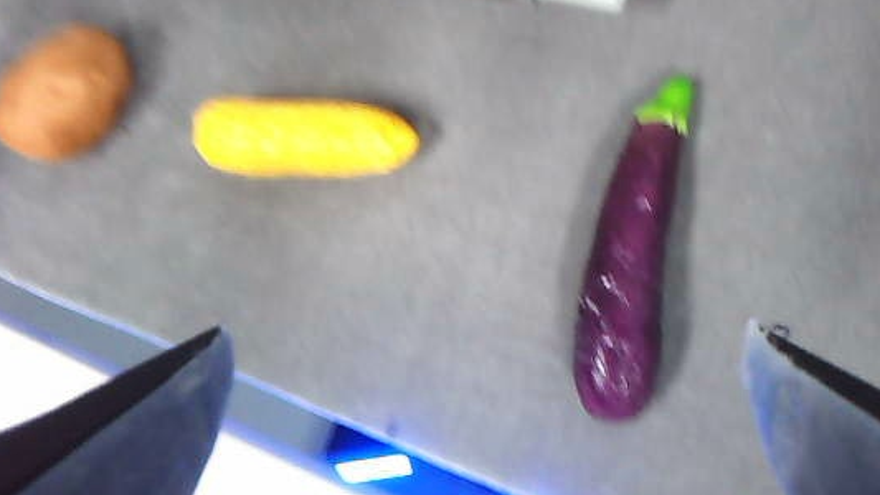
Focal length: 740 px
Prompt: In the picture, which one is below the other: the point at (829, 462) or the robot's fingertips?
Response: the point at (829, 462)

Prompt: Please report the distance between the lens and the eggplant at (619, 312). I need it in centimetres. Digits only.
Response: 33.3

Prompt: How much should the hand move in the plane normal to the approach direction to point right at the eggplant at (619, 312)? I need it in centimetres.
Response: 5.4 right; 9.4 down

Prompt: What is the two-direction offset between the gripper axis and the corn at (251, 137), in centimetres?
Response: 13.5 left; 4.2 down

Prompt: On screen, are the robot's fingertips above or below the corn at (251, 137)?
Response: below

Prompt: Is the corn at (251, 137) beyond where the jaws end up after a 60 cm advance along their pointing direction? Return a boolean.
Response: false

